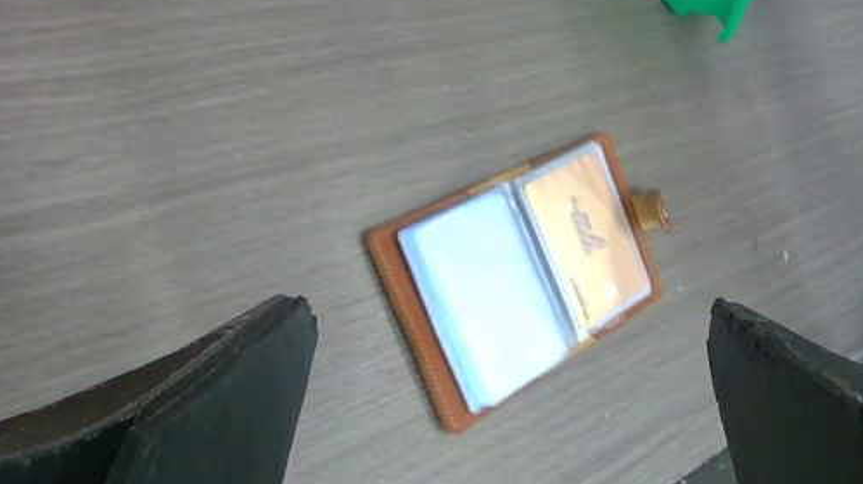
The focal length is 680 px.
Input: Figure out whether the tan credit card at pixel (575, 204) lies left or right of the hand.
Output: Right
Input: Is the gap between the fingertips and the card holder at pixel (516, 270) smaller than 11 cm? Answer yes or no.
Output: No
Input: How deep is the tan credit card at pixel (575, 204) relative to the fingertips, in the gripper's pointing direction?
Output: 6.4 in
